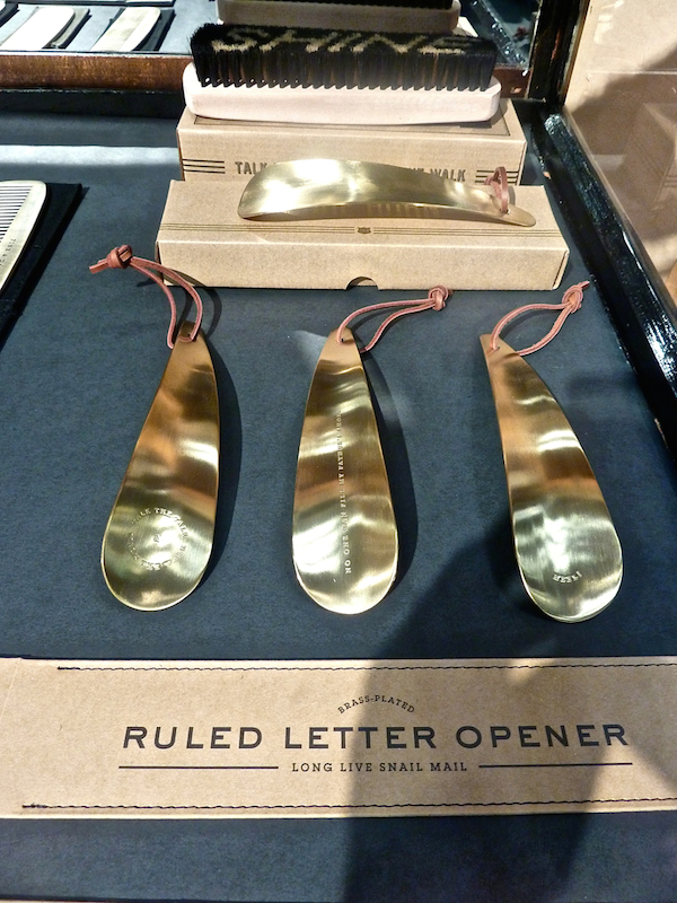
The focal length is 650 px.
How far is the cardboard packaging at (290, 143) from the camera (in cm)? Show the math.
Opposite edges: (176, 141), (525, 141)
Real size across the line of sight ≈ 24.4 cm
Apparent size = 525 − 176 = 349 px
Distance = focal length × real size ÷ apparent size = 650 × 24.4 ÷ 349 = 45.4 cm
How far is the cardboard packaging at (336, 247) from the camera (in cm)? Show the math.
Opposite edges: (157, 234), (567, 244)
Real size across the line of sight ≈ 25.6 cm
Apparent size = √((567 − 157)² + (244 − 234)²) = 410 px
Distance = focal length × real size ÷ apparent size = 650 × 25.6 ÷ 410 = 40.6 cm
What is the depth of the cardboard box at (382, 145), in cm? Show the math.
Opposite edges: (177, 134), (527, 143)
Real size across the line of sight ≈ 24.4 cm
Apparent size = √((527 − 177)² + (143 − 134)²) = 350 px
Distance = focal length × real size ÷ apparent size = 650 × 24.4 ÷ 350 = 45.3 cm
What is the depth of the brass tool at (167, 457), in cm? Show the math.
Opposite edges: (207, 347), (122, 604)
Real size across the line of sight ≈ 12.3 cm
Apparent size = √((207 − 122)² + (604 − 347)²) = 271 px
Distance = focal length × real size ÷ apparent size = 650 × 12.3 ÷ 271 = 29.5 cm
